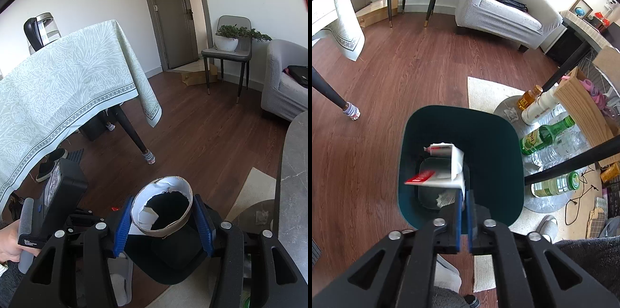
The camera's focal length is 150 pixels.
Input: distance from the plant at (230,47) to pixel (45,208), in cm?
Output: 143.3 cm
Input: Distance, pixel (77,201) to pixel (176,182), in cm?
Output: 9.9 cm
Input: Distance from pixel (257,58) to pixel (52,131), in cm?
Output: 167.6 cm
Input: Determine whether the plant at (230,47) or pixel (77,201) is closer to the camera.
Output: pixel (77,201)
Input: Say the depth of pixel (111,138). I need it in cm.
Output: 109.0 cm
